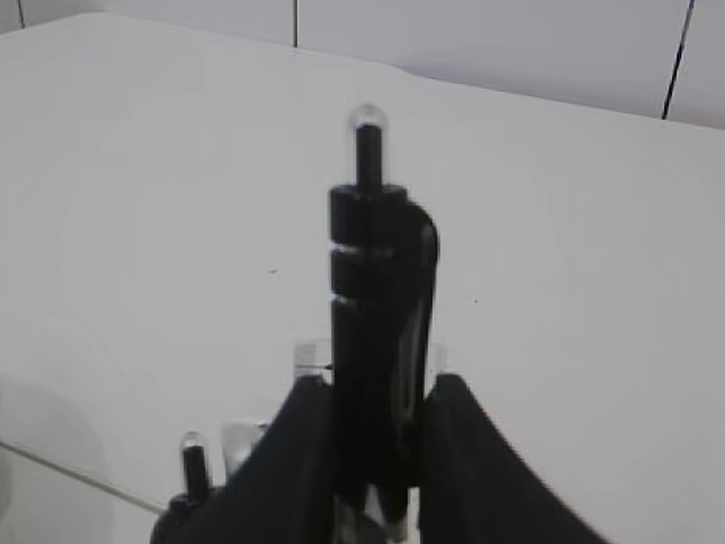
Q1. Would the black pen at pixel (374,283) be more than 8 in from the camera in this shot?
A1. nope

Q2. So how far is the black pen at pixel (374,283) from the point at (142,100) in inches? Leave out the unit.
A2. 25.9

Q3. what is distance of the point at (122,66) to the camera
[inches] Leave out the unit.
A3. 31.3

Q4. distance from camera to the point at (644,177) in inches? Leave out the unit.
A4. 23.6

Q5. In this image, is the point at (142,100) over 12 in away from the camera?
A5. yep

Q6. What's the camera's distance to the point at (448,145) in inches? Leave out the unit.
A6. 25.3

